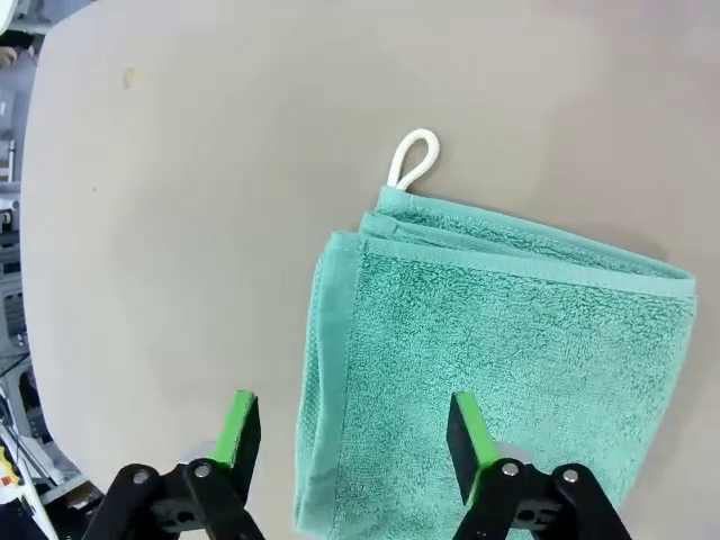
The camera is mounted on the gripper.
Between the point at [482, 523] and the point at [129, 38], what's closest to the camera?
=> the point at [482, 523]
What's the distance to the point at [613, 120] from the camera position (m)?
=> ~0.147 m
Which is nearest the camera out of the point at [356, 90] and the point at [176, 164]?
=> the point at [356, 90]
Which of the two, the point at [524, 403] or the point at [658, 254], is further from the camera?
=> the point at [524, 403]
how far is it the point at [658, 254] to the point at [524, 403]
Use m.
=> ~0.094 m
